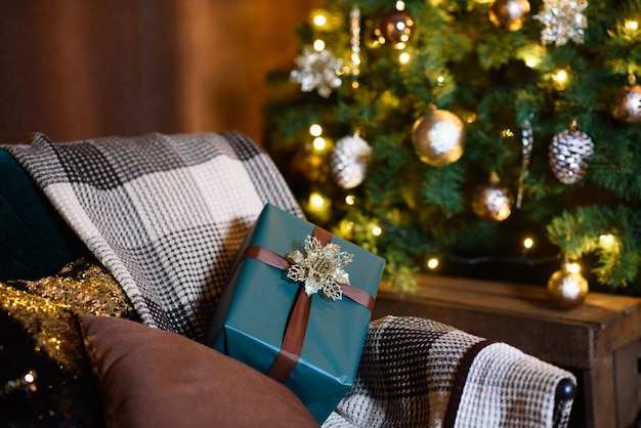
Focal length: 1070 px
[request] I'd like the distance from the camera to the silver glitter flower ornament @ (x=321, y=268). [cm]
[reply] Roughly 163.7 cm.
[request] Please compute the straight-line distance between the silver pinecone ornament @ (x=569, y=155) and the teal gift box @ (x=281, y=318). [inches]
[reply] Roughly 30.6 in.
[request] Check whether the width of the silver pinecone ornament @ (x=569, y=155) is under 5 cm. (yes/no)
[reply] No.
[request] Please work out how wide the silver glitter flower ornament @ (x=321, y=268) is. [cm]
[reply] Roughly 9.8 cm.
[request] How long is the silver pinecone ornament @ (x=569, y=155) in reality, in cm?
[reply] Roughly 11.7 cm.
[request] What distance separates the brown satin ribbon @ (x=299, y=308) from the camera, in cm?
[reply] Roughly 161.2 cm.
